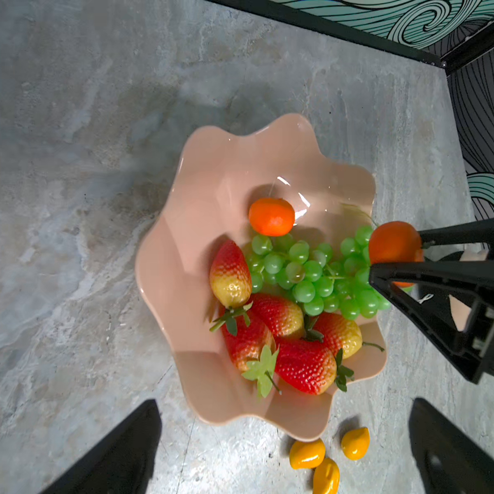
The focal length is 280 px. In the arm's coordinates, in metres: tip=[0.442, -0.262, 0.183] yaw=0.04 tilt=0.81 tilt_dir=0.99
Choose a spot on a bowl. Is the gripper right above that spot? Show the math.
Bowl: at (221, 171)
Where the gripper would land: (194, 352)
Offset right in the image ≈ 0.016 m
Offset up in the image ≈ 0.136 m
Image right, in the arm's axes = (cos(yaw), sin(yaw)) = (cos(0.04), sin(0.04)) = (0.999, 0.040)
Image up, in the arm's axes = (-sin(yaw), cos(yaw)) = (-0.040, 0.999)
Move = offset right * image right + offset up * image up = 0.016 * (0.999, 0.040) + 0.136 * (-0.040, 0.999) = (0.011, 0.137) m
New position = tip + move = (0.442, -0.262) + (0.011, 0.137) = (0.453, -0.125) m
Distance to move = sqrt(0.011^2 + 0.137^2) = 0.137 m
Lined up (within 0.02 m)? 0.137 >= 0.02, so no
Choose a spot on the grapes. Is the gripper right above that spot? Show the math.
Grapes: at (311, 273)
Where the gripper would land: (194, 352)
Offset right in the image ≈ 0.097 m
Offset up in the image ≈ 0.057 m
Image right, in the arm's axes = (cos(yaw), sin(yaw)) = (cos(0.04), sin(0.04)) = (0.999, 0.040)
Image up, in the arm's axes = (-sin(yaw), cos(yaw)) = (-0.040, 0.999)
Move = offset right * image right + offset up * image up = 0.097 * (0.999, 0.040) + 0.057 * (-0.040, 0.999) = (0.095, 0.061) m
New position = tip + move = (0.442, -0.262) + (0.095, 0.061) = (0.537, -0.201) m
Distance to move = sqrt(0.095^2 + 0.061^2) = 0.113 m
Lined up (within 0.02 m)? 0.113 >= 0.02, so no
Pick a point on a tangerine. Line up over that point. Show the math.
Tangerine: at (391, 239)
Where the gripper would land: (194, 352)
Offset right in the image ≈ 0.102 m
Offset up in the image ≈ 0.072 m
Image right, in the arm's axes = (cos(yaw), sin(yaw)) = (cos(0.04), sin(0.04)) = (0.999, 0.040)
Image up, in the arm's axes = (-sin(yaw), cos(yaw)) = (-0.040, 0.999)
Move = offset right * image right + offset up * image up = 0.102 * (0.999, 0.040) + 0.072 * (-0.040, 0.999) = (0.099, 0.076) m
New position = tip + move = (0.442, -0.262) + (0.099, 0.076) = (0.541, -0.186) m
Distance to move = sqrt(0.099^2 + 0.076^2) = 0.125 m
Lined up before the move (within 0.02 m)? 0.125 >= 0.02, so no
